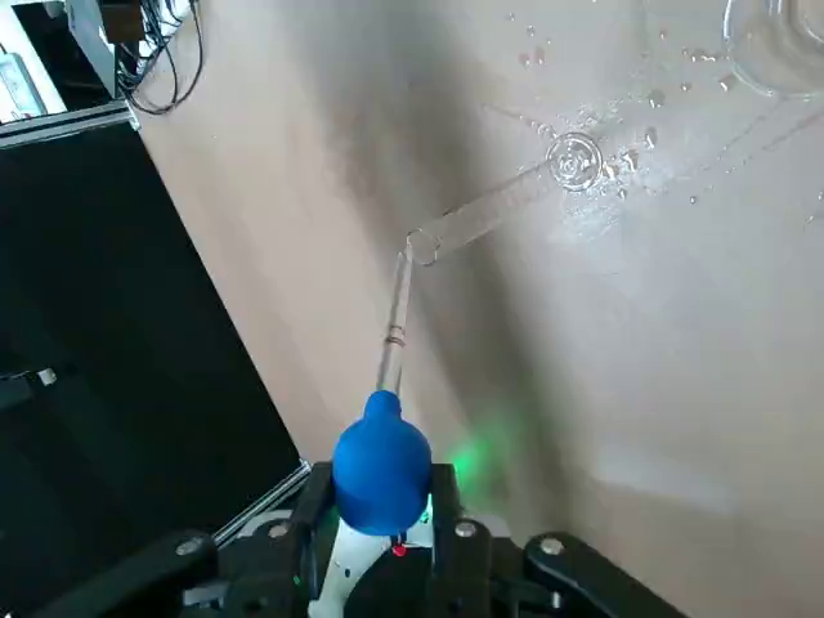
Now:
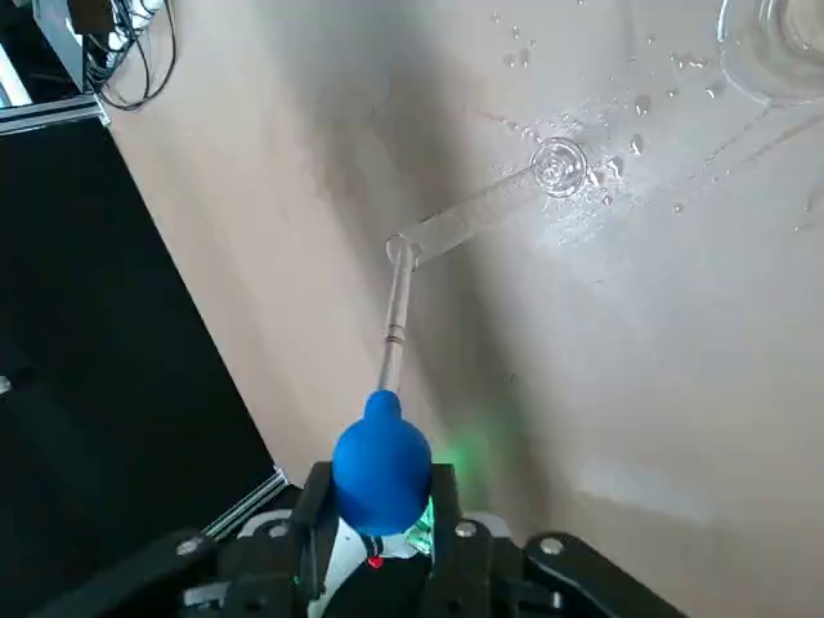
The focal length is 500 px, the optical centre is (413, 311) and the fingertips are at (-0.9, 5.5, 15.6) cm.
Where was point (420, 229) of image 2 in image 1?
[439, 224]
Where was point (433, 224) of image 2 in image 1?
[450, 219]
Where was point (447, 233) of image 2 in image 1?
[464, 228]
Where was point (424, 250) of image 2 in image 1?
[442, 244]
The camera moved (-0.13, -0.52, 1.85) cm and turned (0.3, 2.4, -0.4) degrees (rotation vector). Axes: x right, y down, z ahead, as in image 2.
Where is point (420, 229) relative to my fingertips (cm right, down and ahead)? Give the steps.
In image 1: (439, 224)
Lens distortion: small
Without the rotation = (439, 224) rotated by (-0.3, -2.4, 0.4) degrees = (419, 227)
Shift in y = 227 - 229 = -2 px, too small to triangulate
Estimated depth: about 36.1 cm
Right of the camera = (x - centre x) * depth / focal length = (420 - 413) * 36.1 / 500 = 0.5 cm
Down from the camera = (y - centre y) * depth / focal length = (229 - 311) * 36.1 / 500 = -5.9 cm
From the fingertips = (right, down, depth) - fingertips = (0.5, -5.9, 36.1) - (-0.9, 5.5, 15.6) = (1.4, -11.4, 20.5) cm
Would the fingertips close on that exact spot? no
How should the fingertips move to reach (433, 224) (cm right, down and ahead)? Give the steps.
In image 1: (450, 219)
Lens distortion: small
Without the rotation = (450, 219) rotated by (-0.3, -2.4, 0.4) degrees = (430, 222)
Shift in x = 430 - 433 = -3 px, too small to triangulate
Estimated depth: about 36.6 cm
Right of the camera = (x - centre x) * depth / focal length = (433 - 413) * 36.6 / 500 = 1.5 cm
Down from the camera = (y - centre y) * depth / focal length = (224 - 311) * 36.6 / 500 = -6.4 cm
From the fingertips = (right, down, depth) - fingertips = (1.5, -6.4, 36.6) - (-0.9, 5.5, 15.6) = (2.4, -11.9, 21.0) cm
Would the fingertips close on that exact spot? no
